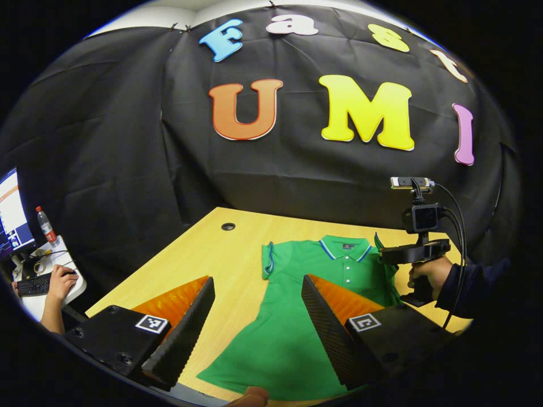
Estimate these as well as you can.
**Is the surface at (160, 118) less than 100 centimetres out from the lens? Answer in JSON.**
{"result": true}

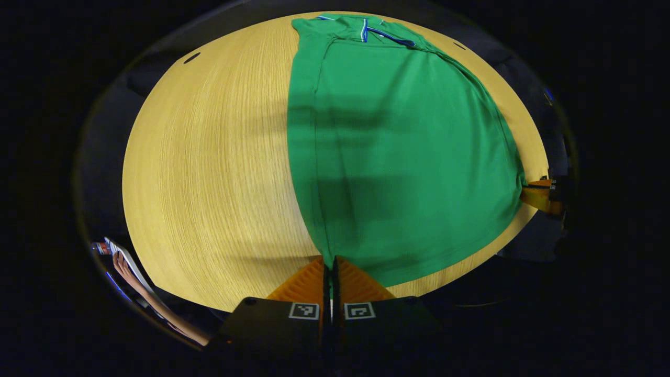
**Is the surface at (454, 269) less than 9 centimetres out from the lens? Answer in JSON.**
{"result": false}

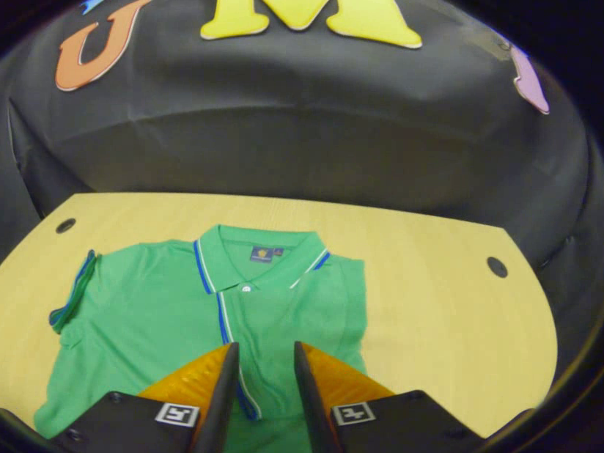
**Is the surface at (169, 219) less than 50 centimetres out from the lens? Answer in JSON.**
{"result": true}

